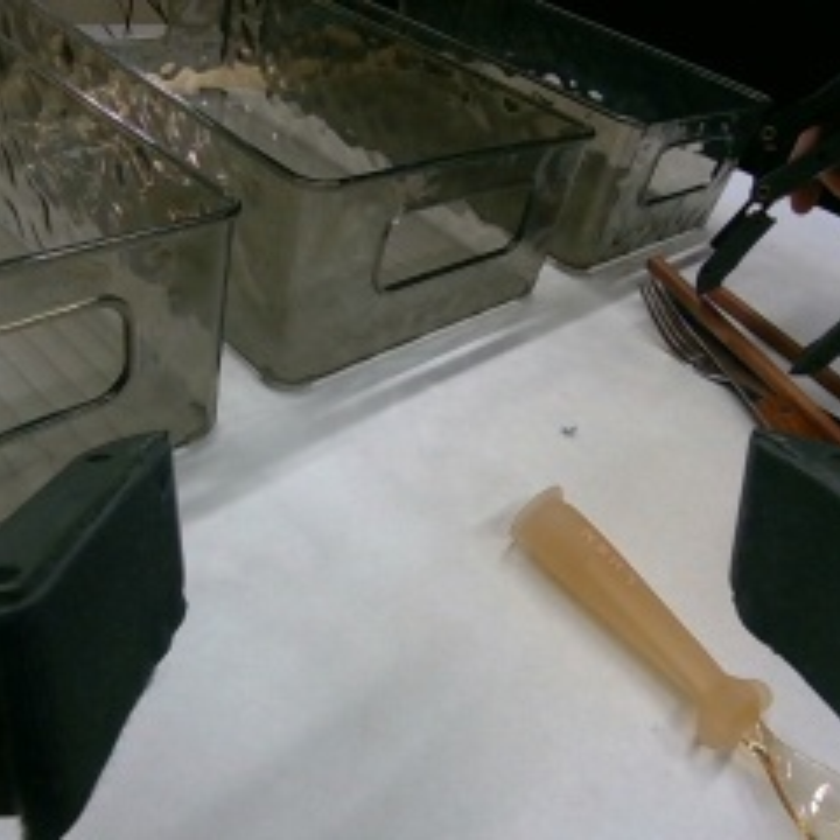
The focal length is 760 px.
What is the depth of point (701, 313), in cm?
34.3
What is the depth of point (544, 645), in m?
0.204
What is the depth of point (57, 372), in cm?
17.9
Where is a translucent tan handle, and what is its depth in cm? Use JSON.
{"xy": [554, 533], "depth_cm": 21.7}
